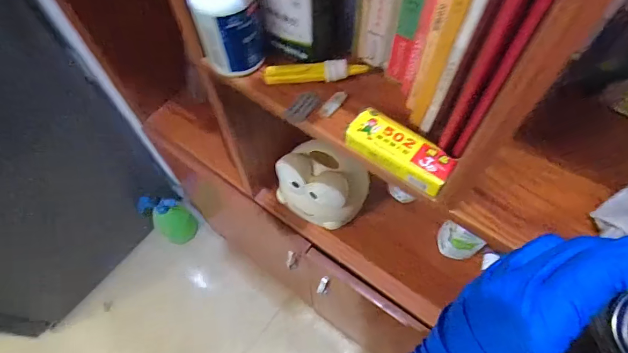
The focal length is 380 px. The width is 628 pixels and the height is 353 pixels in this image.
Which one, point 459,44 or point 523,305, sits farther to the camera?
point 459,44

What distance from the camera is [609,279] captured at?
0.501 ft

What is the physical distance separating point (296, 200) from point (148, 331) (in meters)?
1.008

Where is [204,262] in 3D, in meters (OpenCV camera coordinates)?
(-0.417, 0.325, 1.442)

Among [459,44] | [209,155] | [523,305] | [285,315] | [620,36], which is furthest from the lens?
[285,315]

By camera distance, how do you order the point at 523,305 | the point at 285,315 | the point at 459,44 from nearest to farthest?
the point at 523,305
the point at 459,44
the point at 285,315

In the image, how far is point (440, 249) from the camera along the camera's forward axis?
0.709m

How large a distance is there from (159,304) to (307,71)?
1285mm

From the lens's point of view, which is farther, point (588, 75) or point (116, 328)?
point (116, 328)

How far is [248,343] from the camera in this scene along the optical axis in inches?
52.80

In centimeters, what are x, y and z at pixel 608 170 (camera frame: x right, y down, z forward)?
(32.1, -0.7, 41.4)

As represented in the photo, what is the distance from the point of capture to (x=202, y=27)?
0.374 m

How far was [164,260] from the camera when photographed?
1.458 m

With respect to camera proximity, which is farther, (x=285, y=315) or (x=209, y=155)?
(x=285, y=315)

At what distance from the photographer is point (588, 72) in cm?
38.6

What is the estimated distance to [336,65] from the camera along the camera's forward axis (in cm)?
40.0

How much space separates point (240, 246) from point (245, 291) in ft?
0.548

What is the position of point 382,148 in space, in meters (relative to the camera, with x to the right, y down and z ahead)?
(0.062, -0.026, 0.346)

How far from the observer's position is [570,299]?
155 millimetres

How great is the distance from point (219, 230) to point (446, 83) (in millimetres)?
1258

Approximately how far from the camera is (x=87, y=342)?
133.9cm

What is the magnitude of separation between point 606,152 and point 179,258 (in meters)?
1.370

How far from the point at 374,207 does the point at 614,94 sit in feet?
1.420
